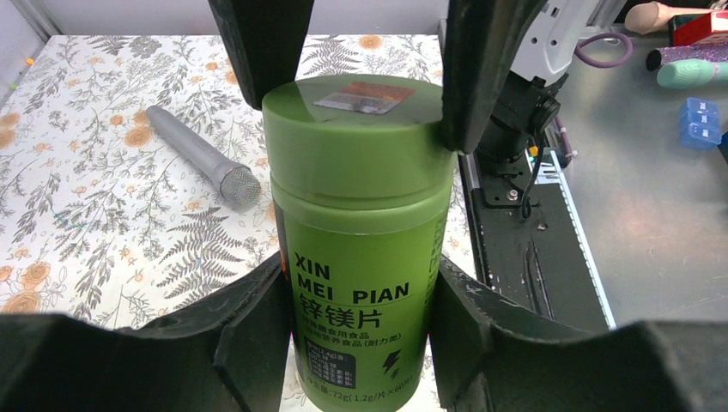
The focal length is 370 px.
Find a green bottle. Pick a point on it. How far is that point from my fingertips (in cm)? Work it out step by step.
Where the fingertips would meet: at (360, 256), depth ≈ 14.9 cm
Green bottle: at (360, 162), depth ≈ 7.6 cm
Ahead = object depth - fingertip depth = 7.6 - 14.9 = -7.3 cm
Right of the fingertips ≈ 0.1 cm
Down from the fingertips ≈ -2.8 cm
Straight-line distance = √(ahead² + right² + down²) = √((-7.3)² + 0.1² + (-2.8)²) = 7.8 cm
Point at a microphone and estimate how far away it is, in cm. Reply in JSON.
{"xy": [231, 176], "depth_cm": 45.4}
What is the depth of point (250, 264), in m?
0.44
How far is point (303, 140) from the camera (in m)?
0.08
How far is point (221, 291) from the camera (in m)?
0.10
